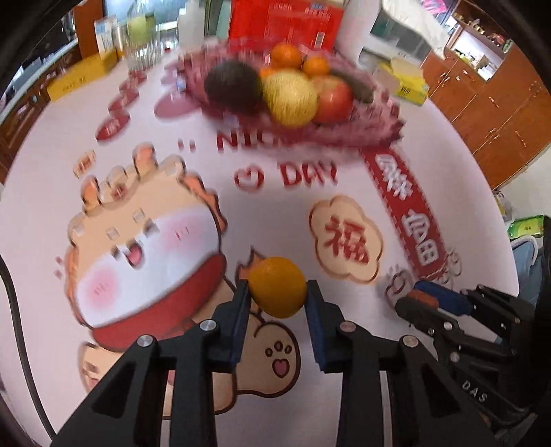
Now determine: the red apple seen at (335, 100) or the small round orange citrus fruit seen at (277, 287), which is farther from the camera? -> red apple
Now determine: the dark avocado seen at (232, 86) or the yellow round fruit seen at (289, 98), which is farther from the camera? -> yellow round fruit
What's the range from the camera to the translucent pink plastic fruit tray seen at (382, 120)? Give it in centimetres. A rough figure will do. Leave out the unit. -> 21
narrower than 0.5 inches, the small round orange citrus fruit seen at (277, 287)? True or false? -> False
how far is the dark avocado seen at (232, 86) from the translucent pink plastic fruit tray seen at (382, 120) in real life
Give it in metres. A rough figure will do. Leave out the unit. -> 0.18
